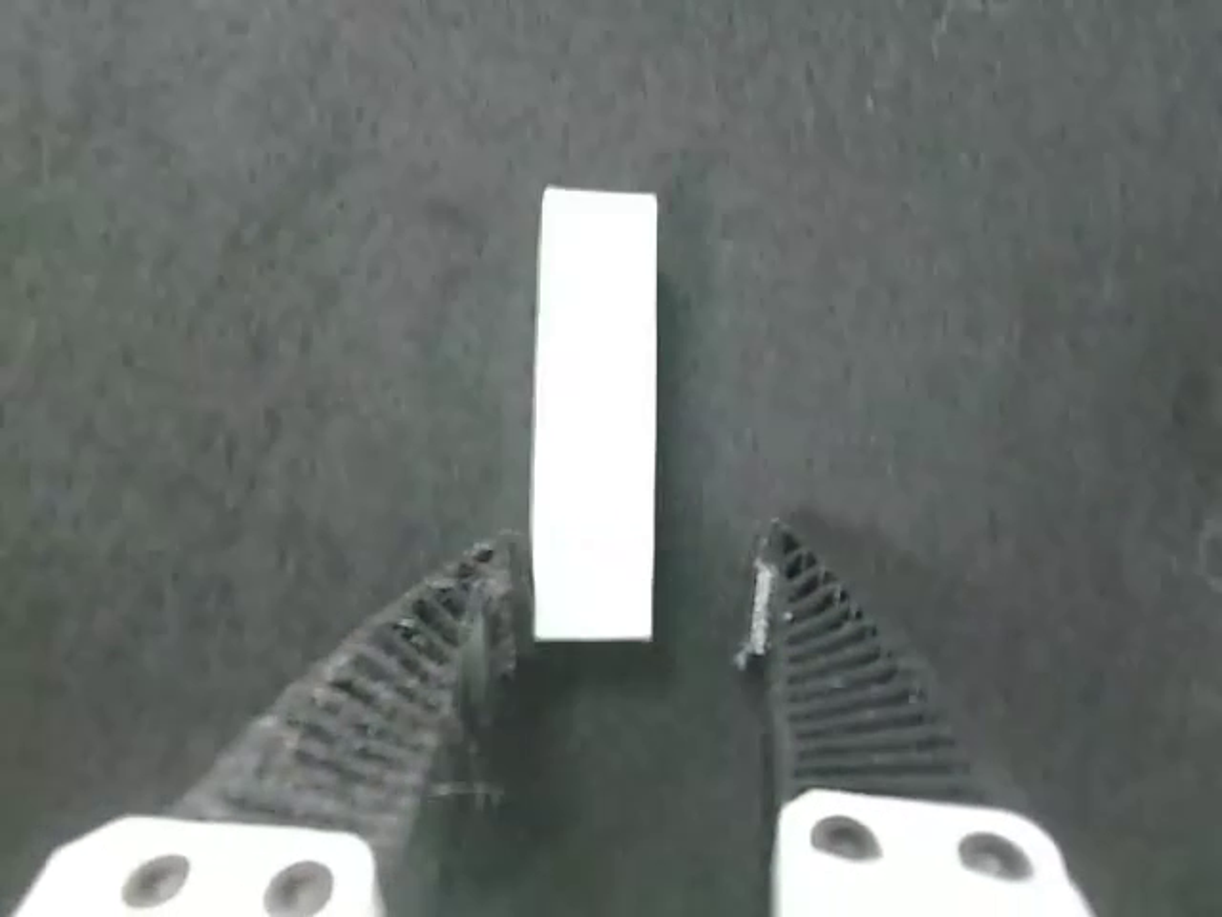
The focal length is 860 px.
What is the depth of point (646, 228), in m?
0.124
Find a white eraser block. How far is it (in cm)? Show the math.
Position in the image: (596, 335)
Edge pixels: (591, 639), (597, 192)
Size in pixels = sqrt((597 - 591)^2 + (639 - 192)^2) = 447 px
Real size ≈ 6.3 cm
Distance = focal length * real size / size in pixels = 860 * 6.3 / 447 = 12.1 cm
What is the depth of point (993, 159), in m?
0.150
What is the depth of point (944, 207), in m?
0.149
